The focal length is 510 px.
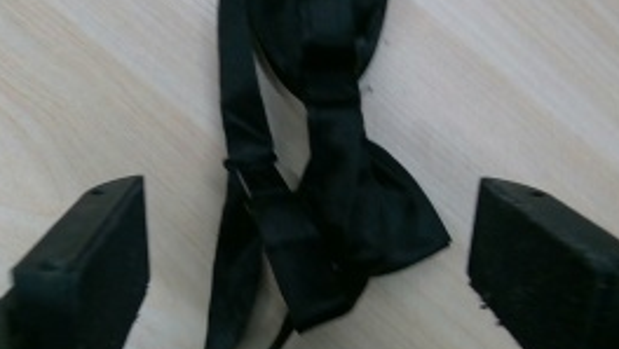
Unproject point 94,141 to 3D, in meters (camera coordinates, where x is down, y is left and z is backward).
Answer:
(-0.010, 0.066, -0.152)

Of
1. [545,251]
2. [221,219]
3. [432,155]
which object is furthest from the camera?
[432,155]

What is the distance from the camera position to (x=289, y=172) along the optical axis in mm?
160

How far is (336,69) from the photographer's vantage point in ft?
0.473

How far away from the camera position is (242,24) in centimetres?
15.1

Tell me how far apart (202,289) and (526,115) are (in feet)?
0.392

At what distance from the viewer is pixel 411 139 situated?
0.552 ft

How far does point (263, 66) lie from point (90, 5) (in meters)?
0.058

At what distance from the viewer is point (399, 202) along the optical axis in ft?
0.506

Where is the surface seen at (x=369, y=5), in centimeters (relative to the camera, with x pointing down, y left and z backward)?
(-5.0, -1.7, -15.3)

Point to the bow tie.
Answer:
(331,167)

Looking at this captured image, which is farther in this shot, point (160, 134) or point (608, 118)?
point (608, 118)

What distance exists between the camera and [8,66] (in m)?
0.150

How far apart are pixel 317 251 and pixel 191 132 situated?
2.36 inches

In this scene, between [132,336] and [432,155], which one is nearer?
[132,336]

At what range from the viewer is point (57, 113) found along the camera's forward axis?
151 mm

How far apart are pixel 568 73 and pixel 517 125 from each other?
0.027 meters

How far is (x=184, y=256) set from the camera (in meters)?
0.153
